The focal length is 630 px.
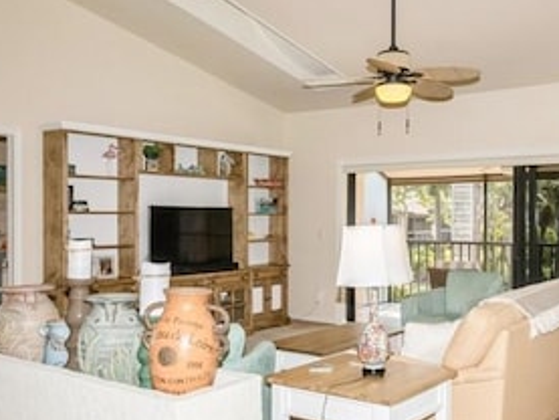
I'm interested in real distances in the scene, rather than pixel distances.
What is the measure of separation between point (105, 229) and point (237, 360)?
13.0ft

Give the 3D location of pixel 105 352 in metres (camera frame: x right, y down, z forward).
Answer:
(-0.63, 0.54, 2.51)

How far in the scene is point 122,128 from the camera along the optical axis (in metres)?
6.43

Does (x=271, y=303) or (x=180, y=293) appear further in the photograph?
(x=271, y=303)

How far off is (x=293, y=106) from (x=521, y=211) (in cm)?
308

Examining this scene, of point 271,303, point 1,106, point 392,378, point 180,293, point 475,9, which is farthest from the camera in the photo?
point 271,303

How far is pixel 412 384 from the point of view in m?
2.59

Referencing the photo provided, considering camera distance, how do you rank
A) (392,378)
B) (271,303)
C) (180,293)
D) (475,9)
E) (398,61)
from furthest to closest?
(271,303) → (475,9) → (398,61) → (392,378) → (180,293)

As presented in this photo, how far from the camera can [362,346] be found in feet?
9.21

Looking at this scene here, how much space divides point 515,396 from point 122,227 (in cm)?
452

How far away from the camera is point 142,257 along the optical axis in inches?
265

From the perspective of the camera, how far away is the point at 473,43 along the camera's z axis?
528cm

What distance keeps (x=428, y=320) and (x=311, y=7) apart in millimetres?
2918

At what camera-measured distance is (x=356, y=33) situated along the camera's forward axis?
216 inches

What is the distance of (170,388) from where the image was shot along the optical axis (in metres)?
2.19

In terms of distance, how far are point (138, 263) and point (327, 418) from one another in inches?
168

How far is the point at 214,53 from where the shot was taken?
6.69 m

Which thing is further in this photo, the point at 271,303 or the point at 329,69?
the point at 271,303

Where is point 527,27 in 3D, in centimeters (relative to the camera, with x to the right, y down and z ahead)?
(202, -149, 487)

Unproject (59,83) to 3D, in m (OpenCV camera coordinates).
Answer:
(-1.93, -1.13, 6.16)

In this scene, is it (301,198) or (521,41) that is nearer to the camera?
(521,41)

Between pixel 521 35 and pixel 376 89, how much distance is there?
6.31 ft

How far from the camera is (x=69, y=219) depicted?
6.14 meters
